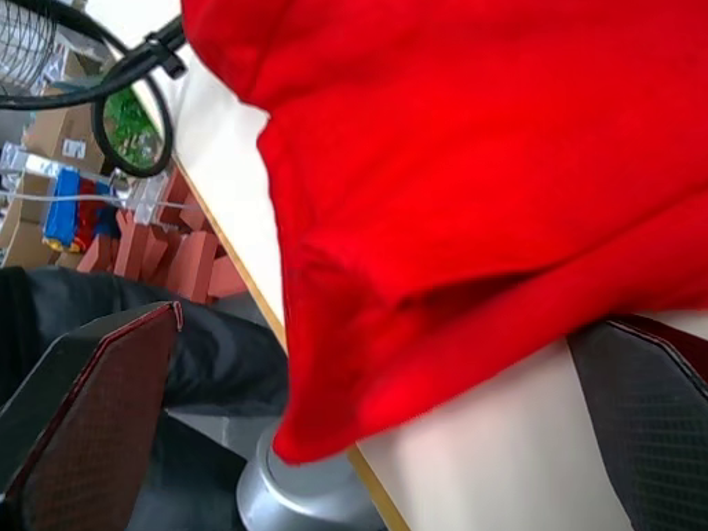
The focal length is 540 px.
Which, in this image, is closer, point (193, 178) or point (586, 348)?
point (586, 348)

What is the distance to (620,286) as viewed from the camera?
83 mm

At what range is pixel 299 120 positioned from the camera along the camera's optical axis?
144 millimetres

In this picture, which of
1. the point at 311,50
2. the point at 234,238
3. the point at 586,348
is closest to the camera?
the point at 586,348

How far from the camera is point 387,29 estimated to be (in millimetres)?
121

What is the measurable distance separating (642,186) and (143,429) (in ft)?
0.287

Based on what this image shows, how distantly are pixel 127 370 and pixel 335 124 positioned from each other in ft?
0.258

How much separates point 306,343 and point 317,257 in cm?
1.8

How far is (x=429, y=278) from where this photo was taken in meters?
0.093

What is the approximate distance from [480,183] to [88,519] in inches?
3.04

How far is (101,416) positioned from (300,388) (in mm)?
46

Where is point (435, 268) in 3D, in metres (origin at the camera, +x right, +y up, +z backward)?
(0.014, -0.001, -0.093)

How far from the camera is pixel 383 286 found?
0.099 m

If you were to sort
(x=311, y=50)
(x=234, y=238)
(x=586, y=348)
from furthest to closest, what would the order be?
1. (x=234, y=238)
2. (x=311, y=50)
3. (x=586, y=348)

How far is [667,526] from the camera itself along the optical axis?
2.74 inches

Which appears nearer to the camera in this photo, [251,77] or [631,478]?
[631,478]

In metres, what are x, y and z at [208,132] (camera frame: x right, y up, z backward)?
(-0.064, 0.058, -0.235)

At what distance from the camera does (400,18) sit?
119 mm

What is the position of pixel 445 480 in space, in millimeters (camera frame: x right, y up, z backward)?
(19, -44, -110)

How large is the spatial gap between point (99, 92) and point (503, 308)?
8.29 inches

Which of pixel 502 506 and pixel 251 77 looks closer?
pixel 502 506

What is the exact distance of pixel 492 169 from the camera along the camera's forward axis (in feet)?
0.309

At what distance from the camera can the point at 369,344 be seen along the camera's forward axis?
0.108 meters
